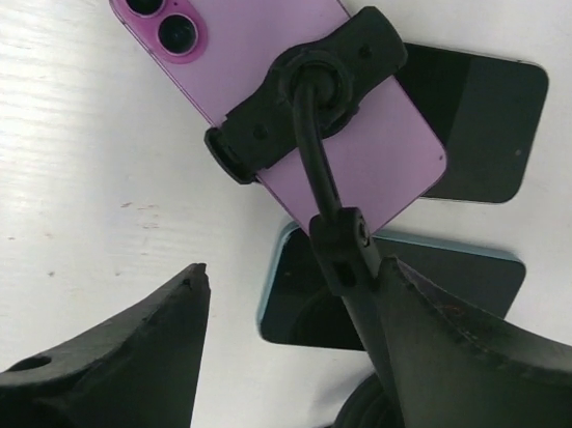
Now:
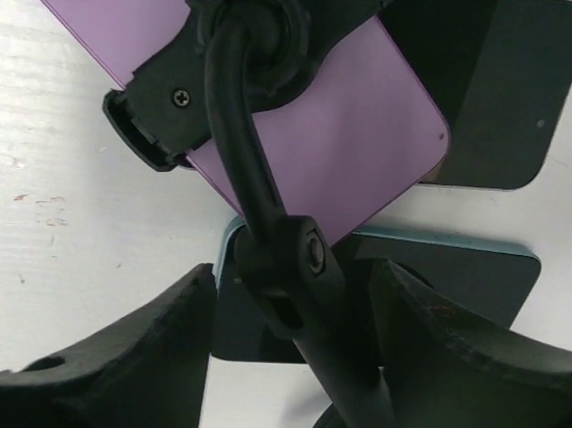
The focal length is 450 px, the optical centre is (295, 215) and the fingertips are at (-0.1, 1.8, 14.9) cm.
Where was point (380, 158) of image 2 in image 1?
[400, 174]
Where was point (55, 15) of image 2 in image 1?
[170, 77]
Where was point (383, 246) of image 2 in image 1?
[399, 248]
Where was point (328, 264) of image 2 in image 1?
[370, 242]
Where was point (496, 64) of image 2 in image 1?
[481, 109]
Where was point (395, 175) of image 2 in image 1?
[408, 186]
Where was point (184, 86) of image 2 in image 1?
[261, 124]
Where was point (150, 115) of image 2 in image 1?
[237, 144]
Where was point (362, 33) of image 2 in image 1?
[384, 86]
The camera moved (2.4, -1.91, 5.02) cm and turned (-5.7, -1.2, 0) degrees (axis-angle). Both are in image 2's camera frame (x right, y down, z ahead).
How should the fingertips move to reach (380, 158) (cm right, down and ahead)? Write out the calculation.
Match in image 1: (400, 174)
Lens distortion: small
Corrected for the turn = (400, 174) rotated by (5.7, 1.2, 0) degrees = (412, 128)
Parallax in x = 412 - 380 = 32 px
Pixels from centre = 412 - 295 = 117 px
Depth = (focal length * move right - pixels from centre * move ahead) / parallax = (450 * 2.4 - 117 * 5.02) / 32 = (1080 - 587.34) / 32 = 492.66 / 32 = 15.4 cm
Right of the camera = (x - centre x) * depth / focal length = (380 - 295) * 15.4 / 450 = 2.9 cm
Down from the camera = (y - centre y) * depth / focal length = (158 - 215) * 15.4 / 450 = -2.0 cm
Offset = (right, down, depth) - fingertips = (2.9, -2.0, 15.4) - (-0.1, 1.8, 14.9) = (3.0, -3.8, 0.5) cm
Is that point where the fingertips would close? no
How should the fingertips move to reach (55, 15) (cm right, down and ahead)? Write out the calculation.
Match in image 1: (170, 77)
Lens distortion: small
Corrected for the turn = (170, 77) rotated by (5.7, 1.2, 0) degrees = (176, 27)
Parallax in x = 176 - 55 = 121 px
Pixels from centre = 176 - 295 = -119 px
Depth = (focal length * move right - pixels from centre * move ahead) / parallax = (450 * 2.4 - (-119) * 5.02) / 121 = (1080 - (-597.38)) / 121 = 1677.38 / 121 = 13.9 cm
Right of the camera = (x - centre x) * depth / focal length = (55 - 295) * 13.9 / 450 = -7.4 cm
Down from the camera = (y - centre y) * depth / focal length = (15 - 215) * 13.9 / 450 = -6.2 cm
Offset = (right, down, depth) - fingertips = (-7.4, -6.2, 13.9) - (-0.1, 1.8, 14.9) = (-7.3, -8.0, -1.0) cm
Is that point where the fingertips would close? no
